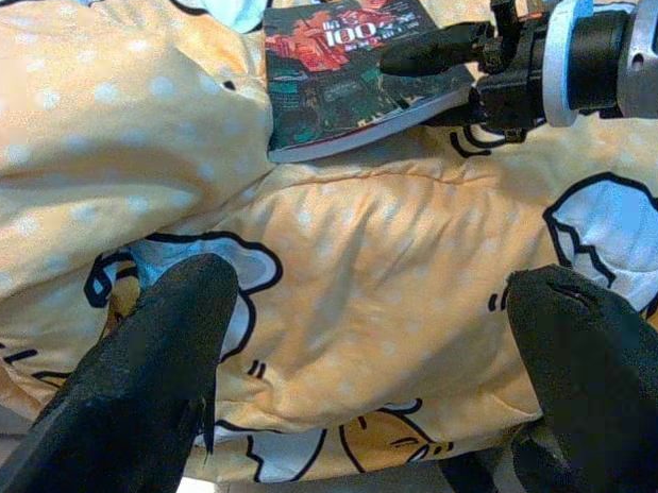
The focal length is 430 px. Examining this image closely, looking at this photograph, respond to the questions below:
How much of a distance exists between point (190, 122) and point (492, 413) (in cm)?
37.4

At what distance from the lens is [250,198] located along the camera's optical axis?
291 mm

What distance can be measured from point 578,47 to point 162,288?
0.774 ft

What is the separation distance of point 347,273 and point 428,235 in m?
0.062

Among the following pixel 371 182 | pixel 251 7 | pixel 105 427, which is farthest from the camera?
pixel 251 7

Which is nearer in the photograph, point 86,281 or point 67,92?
point 67,92

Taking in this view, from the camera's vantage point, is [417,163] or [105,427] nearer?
[105,427]

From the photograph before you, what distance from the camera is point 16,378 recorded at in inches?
11.68

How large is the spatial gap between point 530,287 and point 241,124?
0.666 ft

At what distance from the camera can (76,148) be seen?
21.3 cm

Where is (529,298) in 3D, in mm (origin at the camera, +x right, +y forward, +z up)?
(43, 92, -11)

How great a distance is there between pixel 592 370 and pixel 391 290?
0.244 m

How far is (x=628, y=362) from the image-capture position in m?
0.064

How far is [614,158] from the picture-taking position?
32.0 cm

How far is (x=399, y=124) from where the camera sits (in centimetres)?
29.3

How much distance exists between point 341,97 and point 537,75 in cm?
14.2

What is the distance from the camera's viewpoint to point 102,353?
0.065 metres

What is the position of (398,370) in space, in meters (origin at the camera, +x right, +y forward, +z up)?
(0.054, 0.337, -0.096)

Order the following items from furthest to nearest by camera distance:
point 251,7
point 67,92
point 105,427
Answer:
point 251,7 > point 67,92 > point 105,427

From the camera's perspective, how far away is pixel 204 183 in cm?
25.8

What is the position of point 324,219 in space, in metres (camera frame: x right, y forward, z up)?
(-0.003, 0.294, 0.018)

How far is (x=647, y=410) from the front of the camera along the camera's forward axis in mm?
60
